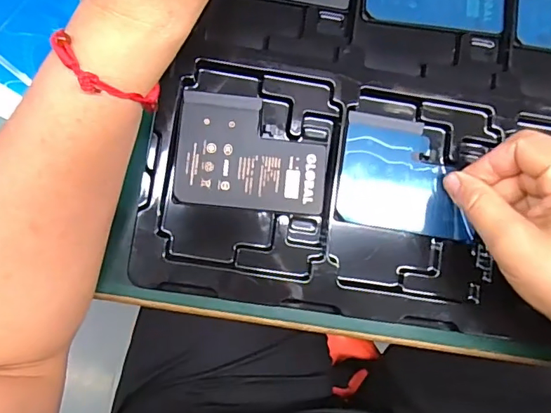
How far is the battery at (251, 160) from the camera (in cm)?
29.3
